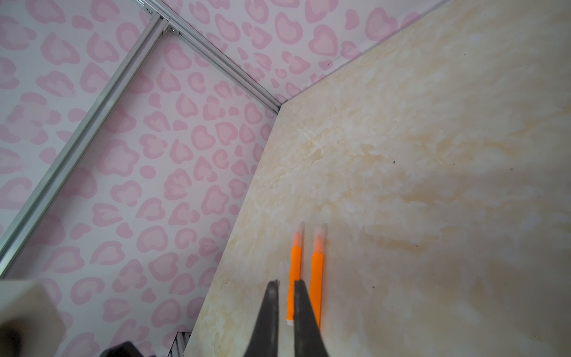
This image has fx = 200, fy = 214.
Does the orange pen at column 298, row 237 appear on the left or right relative to the tool tip? Use a full sentence.
Horizontally, the orange pen at column 298, row 237 is offset from the gripper to the right.
How far forward, along the gripper's axis, is the orange pen at column 298, row 237 from the tips of the jaws? I need it in cm. Use a full sentence.
The approach-axis offset between the TCP and the orange pen at column 298, row 237 is 19.5 cm.
